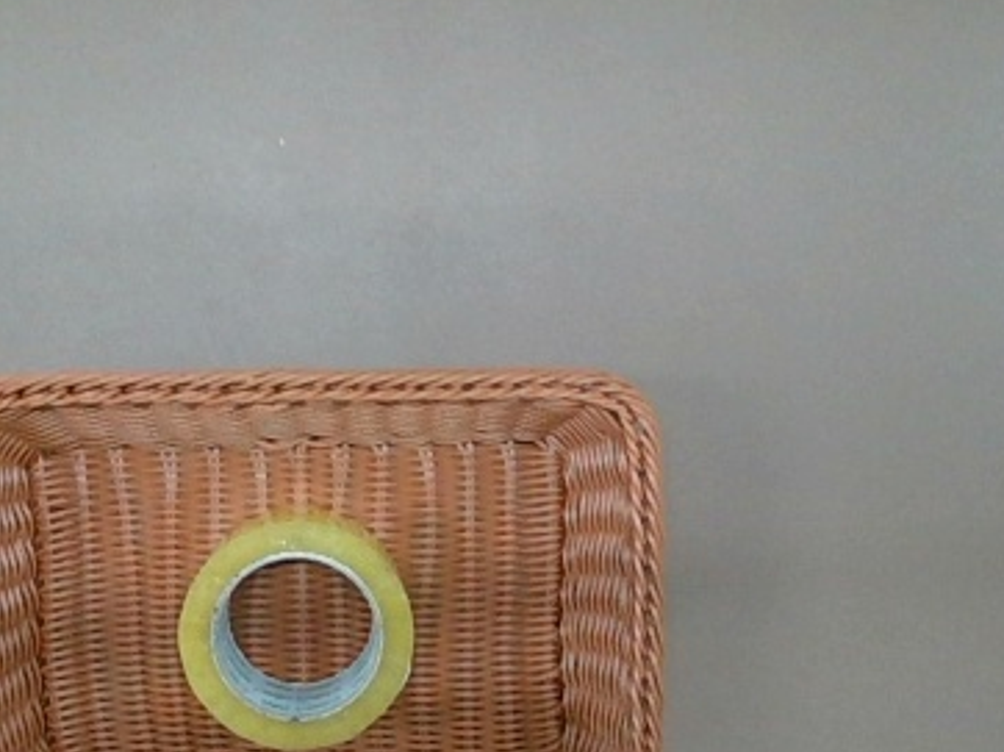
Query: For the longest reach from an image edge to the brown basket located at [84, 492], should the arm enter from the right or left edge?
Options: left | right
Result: right
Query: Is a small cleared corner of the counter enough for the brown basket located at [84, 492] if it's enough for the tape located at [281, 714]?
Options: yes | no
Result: no
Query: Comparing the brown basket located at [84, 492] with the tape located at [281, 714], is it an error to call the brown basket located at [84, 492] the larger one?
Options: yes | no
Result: no
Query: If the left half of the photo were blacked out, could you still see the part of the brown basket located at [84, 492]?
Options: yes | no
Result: no
